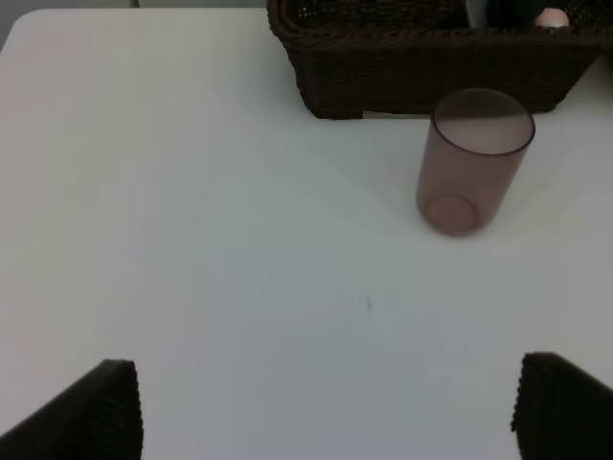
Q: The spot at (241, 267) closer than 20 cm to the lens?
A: No.
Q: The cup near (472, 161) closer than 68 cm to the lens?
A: Yes.
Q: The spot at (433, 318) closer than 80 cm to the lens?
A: Yes.
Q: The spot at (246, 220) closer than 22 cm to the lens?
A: No.
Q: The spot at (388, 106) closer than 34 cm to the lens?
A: No.
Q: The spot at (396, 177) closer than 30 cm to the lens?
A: No.
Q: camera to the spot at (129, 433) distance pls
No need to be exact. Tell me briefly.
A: About 12 cm.
